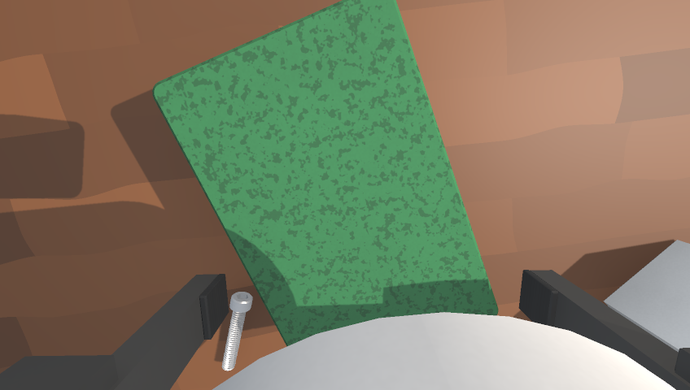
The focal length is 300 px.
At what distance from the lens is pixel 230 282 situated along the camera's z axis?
5.48 inches

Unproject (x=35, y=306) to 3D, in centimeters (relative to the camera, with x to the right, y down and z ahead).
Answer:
(-14.1, 5.1, 13.8)

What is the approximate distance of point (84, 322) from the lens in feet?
0.461

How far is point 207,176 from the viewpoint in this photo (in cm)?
8.8

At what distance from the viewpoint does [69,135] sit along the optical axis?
122 millimetres

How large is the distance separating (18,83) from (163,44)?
0.058 m

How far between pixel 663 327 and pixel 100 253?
0.241 meters

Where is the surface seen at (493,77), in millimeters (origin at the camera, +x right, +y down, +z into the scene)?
(61, -48, 124)

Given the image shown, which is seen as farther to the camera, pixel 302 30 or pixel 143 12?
pixel 143 12

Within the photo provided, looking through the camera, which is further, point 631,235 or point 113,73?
point 631,235

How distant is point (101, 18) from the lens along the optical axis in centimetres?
11.4

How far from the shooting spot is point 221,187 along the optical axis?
3.49 inches

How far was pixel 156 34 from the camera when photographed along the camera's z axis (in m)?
0.116

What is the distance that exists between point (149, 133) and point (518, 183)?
0.159m

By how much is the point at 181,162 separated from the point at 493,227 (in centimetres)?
14.0

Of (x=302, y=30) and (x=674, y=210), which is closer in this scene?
(x=302, y=30)

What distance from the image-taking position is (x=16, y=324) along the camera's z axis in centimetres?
13.9
